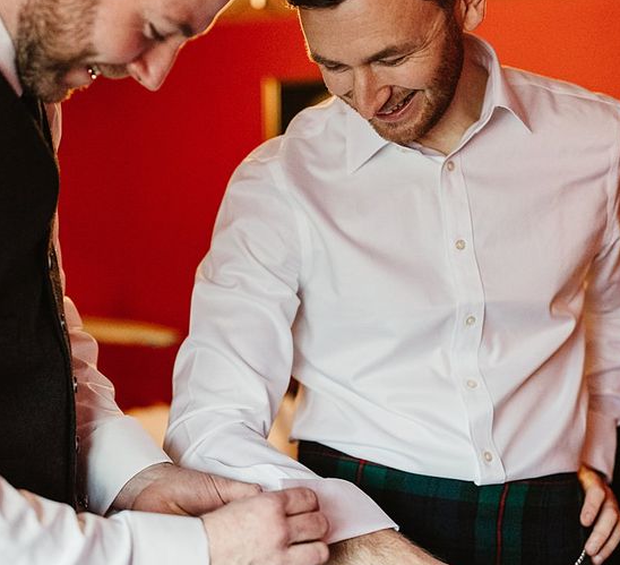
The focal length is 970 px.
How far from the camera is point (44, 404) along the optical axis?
99cm

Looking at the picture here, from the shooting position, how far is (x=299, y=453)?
4.88 feet

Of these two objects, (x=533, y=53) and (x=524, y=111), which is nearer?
(x=524, y=111)

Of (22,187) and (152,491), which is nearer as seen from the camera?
(22,187)

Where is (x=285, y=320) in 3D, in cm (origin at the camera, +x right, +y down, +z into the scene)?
(-3, 5, 136)

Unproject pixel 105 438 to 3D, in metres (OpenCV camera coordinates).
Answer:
(-0.25, 0.19, 1.19)

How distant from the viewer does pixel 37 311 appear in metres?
0.97

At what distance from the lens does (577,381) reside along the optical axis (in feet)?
4.78

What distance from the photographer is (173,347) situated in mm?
6590

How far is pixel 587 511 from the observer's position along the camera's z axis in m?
1.49

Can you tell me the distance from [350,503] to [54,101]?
1.93 feet

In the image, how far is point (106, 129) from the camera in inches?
269

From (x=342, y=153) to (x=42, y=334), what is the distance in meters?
0.63

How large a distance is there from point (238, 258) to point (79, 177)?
5.77 metres

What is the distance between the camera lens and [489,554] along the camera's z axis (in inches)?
55.1

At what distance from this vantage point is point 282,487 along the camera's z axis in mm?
1166

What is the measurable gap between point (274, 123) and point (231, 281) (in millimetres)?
5049

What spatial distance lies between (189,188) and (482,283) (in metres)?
5.44

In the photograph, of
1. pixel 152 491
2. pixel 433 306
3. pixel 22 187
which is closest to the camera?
pixel 22 187

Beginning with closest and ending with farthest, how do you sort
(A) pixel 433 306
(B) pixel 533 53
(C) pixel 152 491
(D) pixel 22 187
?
1. (D) pixel 22 187
2. (C) pixel 152 491
3. (A) pixel 433 306
4. (B) pixel 533 53

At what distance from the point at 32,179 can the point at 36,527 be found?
1.07 ft

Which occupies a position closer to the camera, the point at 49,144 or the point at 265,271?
the point at 49,144

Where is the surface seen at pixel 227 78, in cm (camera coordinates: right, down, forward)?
(-55, -137, 652)
